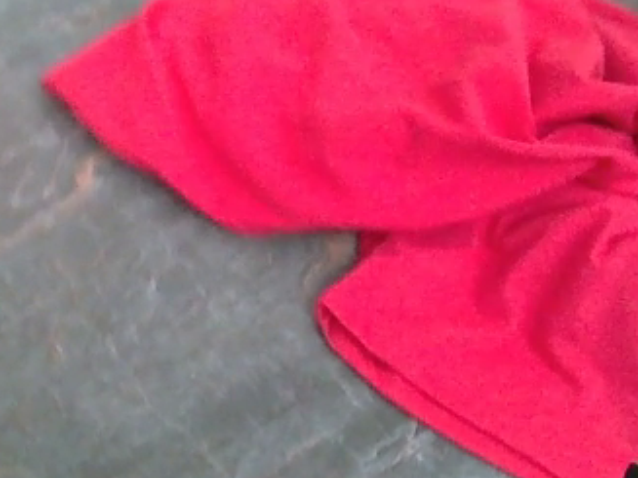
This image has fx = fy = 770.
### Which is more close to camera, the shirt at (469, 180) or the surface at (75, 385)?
The surface at (75, 385)

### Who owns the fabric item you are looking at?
I can't tell from the photo

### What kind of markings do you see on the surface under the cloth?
Pale, marble-like streaks and veins

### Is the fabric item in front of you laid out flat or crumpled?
Crumpled

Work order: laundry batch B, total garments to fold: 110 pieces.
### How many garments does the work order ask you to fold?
110 pieces

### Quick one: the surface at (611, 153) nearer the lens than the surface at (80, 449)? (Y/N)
N

